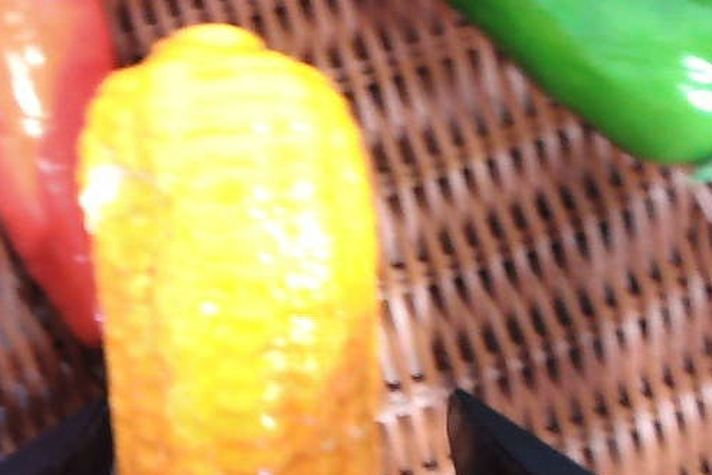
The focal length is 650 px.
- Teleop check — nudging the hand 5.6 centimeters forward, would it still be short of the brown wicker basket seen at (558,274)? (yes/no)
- no
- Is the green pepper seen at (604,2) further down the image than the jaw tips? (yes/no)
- No.
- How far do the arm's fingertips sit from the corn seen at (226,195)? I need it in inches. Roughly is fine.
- approx 2 inches
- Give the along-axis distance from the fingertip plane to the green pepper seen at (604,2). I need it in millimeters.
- 12 millimeters along the approach axis.
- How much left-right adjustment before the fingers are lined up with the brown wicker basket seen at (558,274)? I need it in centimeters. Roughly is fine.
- Something like 6 centimeters right.
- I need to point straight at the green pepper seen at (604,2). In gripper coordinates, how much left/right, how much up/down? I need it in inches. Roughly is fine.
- The gripper should go 2 inches right and 3 inches up.
